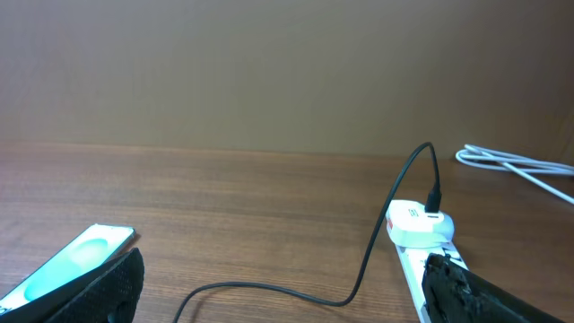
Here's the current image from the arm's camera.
What's the camera's distance to point x=423, y=236?

~0.326 meters

Determine whether point x=379, y=143 is positioned at a distance of less than 0.91 meters from the camera. Write 1 for yes and 0 for no.

1

Point x=25, y=297 from point x=321, y=123, distance?

~0.517 meters

